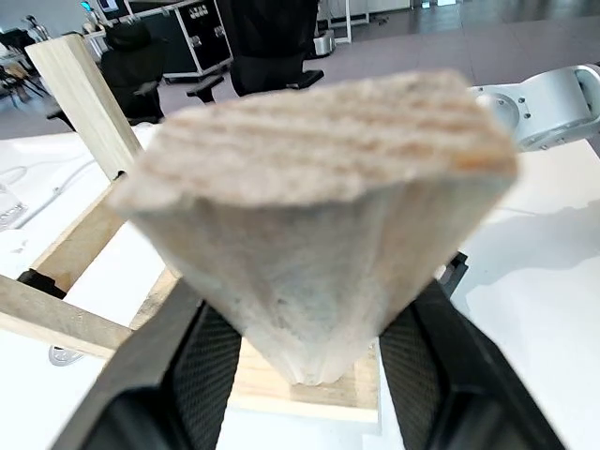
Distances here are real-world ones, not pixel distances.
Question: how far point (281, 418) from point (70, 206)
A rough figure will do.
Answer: 48 cm

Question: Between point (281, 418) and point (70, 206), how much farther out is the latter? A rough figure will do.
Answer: 25 cm

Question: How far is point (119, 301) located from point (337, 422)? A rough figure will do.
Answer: 25 cm

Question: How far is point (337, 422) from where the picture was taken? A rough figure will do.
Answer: 20 cm

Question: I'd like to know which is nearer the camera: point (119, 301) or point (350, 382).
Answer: point (350, 382)

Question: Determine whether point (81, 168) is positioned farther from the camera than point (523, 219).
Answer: yes

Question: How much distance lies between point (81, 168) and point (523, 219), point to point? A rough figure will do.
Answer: 72 cm

